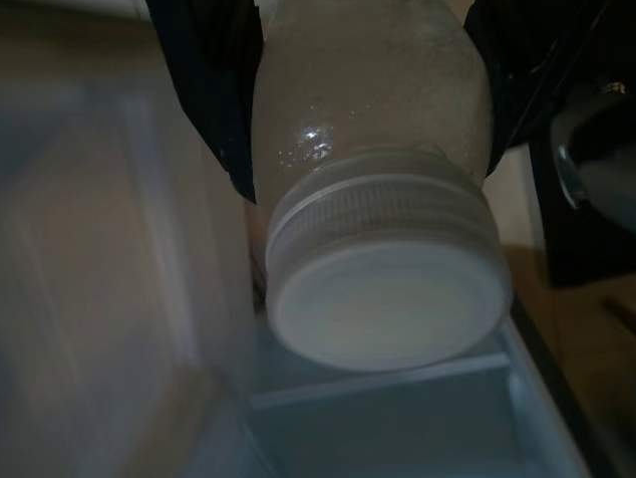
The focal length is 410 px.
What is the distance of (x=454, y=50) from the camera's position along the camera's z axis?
0.243 feet

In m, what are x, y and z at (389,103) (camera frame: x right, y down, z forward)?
(0.013, -0.024, 0.071)

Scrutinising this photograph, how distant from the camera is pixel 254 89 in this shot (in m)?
0.076

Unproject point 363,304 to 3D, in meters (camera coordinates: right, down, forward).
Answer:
(0.007, 0.010, 0.065)

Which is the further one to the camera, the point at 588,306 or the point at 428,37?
the point at 588,306

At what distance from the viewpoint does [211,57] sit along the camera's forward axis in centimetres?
6.5

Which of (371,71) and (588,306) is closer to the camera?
(371,71)

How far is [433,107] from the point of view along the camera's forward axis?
7.1cm

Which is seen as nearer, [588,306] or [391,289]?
[391,289]

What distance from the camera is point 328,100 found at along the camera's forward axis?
73 mm

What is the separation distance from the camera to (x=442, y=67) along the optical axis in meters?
0.073

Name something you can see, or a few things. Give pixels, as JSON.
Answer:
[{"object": "pale bottle", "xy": [382, 228]}]

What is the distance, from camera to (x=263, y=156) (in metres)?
0.076

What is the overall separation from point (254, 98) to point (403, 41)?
0.097 ft

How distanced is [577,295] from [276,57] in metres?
0.953

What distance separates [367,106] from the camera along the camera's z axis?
0.071m

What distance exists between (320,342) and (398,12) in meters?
0.063
